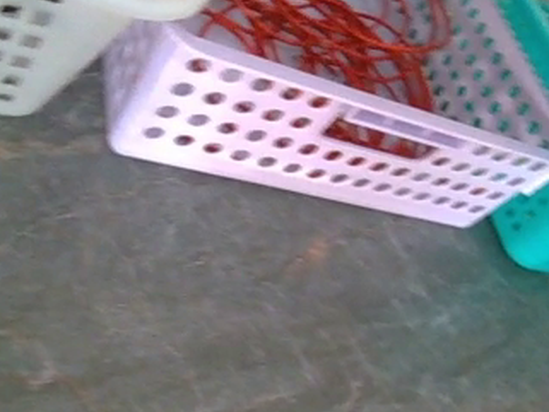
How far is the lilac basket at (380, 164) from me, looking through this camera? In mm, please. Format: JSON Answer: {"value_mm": 351}
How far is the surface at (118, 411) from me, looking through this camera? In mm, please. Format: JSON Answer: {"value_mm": 240}
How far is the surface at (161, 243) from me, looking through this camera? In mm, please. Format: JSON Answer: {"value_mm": 295}
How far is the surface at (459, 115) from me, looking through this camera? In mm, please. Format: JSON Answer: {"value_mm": 453}
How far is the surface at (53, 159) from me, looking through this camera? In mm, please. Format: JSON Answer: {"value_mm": 289}
